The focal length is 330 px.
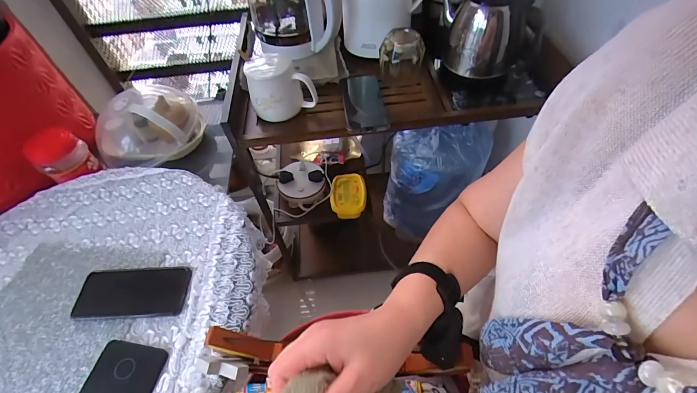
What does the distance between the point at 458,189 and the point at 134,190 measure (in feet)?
2.727

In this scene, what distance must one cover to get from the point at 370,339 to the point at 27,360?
21.16 inches

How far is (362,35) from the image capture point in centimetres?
90.1

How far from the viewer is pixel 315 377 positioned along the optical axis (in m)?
0.258

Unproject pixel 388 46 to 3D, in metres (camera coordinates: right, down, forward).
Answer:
(0.077, -0.292, 0.645)

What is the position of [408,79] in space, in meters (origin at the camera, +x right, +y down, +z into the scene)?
(0.127, -0.245, 0.697)

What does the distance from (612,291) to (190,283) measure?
0.536m

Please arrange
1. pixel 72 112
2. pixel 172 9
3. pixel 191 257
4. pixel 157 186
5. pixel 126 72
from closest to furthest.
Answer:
pixel 191 257
pixel 157 186
pixel 72 112
pixel 172 9
pixel 126 72

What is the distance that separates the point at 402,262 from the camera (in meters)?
1.158

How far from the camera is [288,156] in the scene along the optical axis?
1.014 meters

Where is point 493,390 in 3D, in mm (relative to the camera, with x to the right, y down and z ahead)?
(121, 161, 275)

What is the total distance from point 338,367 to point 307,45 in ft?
2.144

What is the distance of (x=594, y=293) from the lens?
0.211 meters

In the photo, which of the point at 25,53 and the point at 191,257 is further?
the point at 25,53

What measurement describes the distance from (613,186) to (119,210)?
0.741m

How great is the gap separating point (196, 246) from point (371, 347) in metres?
0.415

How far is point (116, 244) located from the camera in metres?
0.591

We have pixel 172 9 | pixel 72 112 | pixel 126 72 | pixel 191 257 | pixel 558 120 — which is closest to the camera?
pixel 558 120

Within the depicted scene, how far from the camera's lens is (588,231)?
8.65 inches

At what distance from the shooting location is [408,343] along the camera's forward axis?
0.937 feet

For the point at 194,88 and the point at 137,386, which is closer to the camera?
the point at 137,386

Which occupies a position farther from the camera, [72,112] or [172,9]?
[172,9]

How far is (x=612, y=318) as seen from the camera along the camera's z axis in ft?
0.632
